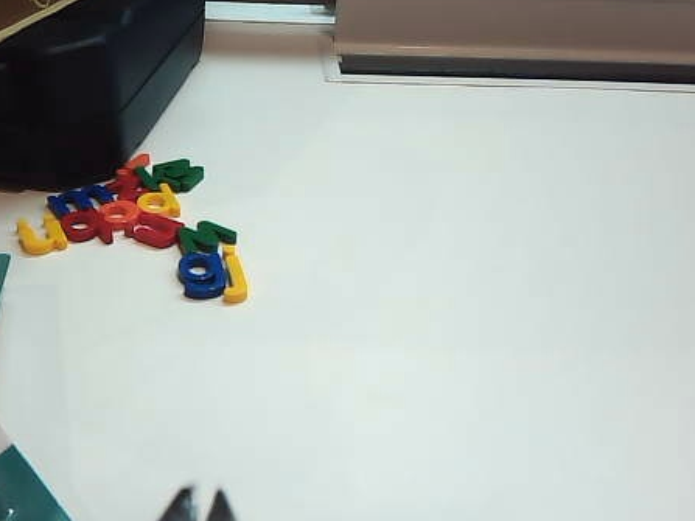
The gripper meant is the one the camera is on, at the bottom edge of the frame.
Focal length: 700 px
Q: State the distance between the gripper fingertips and the dark box at (8, 95). Answer in millimeters.
A: 335
Q: In this image, is the small coloured plastic letter magnets at (129, 218) less than 200 mm from the tips of the fingers? True or false?
A: False
